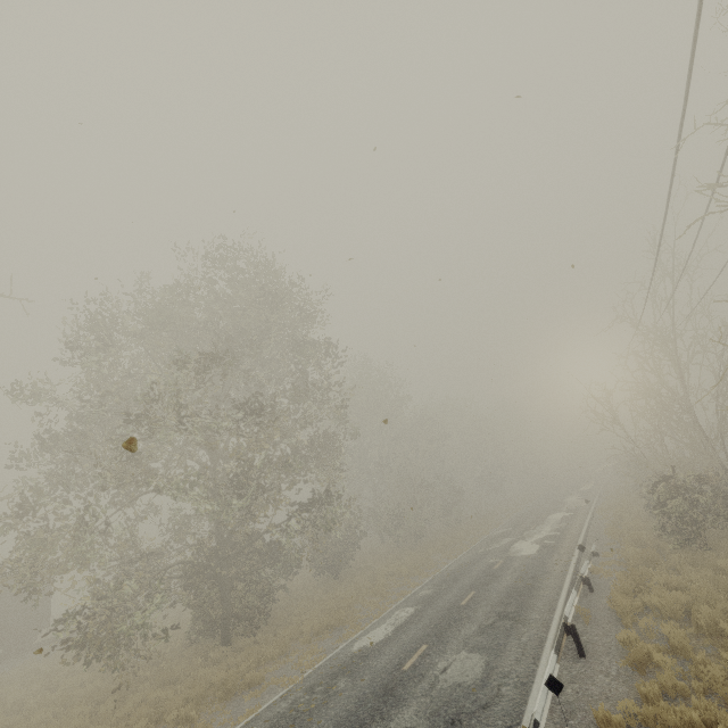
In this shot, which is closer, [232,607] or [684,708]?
[684,708]

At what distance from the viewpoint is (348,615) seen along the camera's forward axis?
17.3 m

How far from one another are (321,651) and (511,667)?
7638 millimetres

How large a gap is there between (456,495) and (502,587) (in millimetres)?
23848

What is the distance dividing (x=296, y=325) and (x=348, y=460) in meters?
19.2

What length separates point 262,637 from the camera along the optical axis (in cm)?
1656

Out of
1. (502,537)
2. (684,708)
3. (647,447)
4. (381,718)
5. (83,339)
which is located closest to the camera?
(684,708)

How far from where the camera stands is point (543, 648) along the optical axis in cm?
994

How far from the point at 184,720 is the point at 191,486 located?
6673mm

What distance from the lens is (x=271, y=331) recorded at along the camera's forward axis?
62.0 ft

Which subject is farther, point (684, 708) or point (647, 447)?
point (647, 447)

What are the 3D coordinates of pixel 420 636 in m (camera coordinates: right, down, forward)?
(1.91, 9.22, 12.32)

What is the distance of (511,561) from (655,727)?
1336 cm

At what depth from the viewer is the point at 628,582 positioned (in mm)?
12367

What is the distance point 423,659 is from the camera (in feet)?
35.0

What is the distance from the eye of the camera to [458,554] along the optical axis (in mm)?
24547

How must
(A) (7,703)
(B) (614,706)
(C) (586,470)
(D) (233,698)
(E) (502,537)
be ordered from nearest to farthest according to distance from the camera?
1. (B) (614,706)
2. (D) (233,698)
3. (A) (7,703)
4. (E) (502,537)
5. (C) (586,470)

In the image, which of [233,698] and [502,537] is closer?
[233,698]

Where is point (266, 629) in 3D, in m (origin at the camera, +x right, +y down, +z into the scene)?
(-4.62, 12.62, 17.30)

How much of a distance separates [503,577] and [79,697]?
18575mm

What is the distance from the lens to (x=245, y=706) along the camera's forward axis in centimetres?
1094
